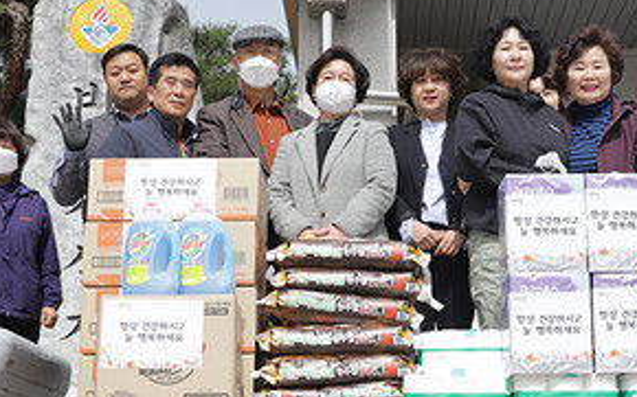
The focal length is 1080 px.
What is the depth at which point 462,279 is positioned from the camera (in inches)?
160

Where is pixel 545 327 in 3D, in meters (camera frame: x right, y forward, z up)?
(0.65, 3.08, -0.37)

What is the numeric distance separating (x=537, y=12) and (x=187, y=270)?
546 centimetres

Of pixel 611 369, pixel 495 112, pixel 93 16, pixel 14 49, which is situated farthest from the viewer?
pixel 14 49

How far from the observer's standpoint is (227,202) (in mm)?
3534

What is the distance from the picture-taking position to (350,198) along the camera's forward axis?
3.90 m

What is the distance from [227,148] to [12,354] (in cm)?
112

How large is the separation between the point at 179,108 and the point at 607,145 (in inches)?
66.0

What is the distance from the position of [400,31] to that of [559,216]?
218 inches

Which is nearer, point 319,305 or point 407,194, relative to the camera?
point 319,305

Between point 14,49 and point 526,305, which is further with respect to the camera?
point 14,49

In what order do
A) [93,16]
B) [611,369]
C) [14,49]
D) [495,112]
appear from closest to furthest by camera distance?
[611,369], [495,112], [93,16], [14,49]

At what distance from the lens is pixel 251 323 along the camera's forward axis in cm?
341

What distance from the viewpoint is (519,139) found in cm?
375

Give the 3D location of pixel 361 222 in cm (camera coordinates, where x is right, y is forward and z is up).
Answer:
(15, 378, -8)

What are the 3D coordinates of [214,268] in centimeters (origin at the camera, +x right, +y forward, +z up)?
(-31, 327, -21)

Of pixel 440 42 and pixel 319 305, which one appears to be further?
pixel 440 42

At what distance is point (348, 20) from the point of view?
778 centimetres

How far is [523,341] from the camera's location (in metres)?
3.08

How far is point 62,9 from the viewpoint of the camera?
24.7 feet

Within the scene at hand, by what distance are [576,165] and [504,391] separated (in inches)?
43.4

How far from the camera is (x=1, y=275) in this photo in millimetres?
4197

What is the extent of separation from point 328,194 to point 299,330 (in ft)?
2.19
